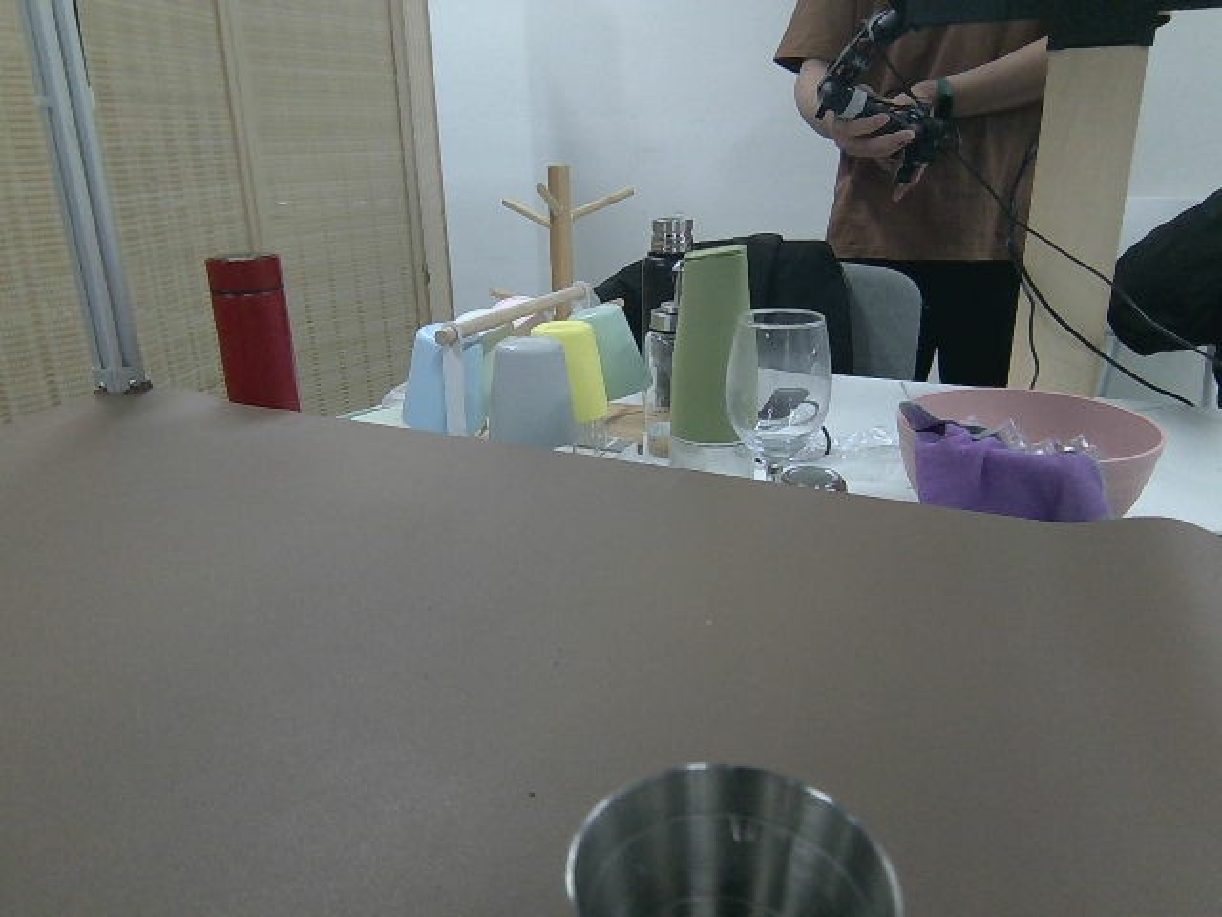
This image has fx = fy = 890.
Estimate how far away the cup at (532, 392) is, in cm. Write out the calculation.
Physical size ≈ 6.4 cm
Edge pixels: (491, 392), (569, 392)
Size in the image = 569 - 491 = 78 px
Distance from the camera = focal length * physical size / size in the image = 890 * 6.4 / 78 = 73.0 cm
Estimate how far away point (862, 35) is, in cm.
110.3
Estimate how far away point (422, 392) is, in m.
0.765
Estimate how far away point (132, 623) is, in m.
0.428
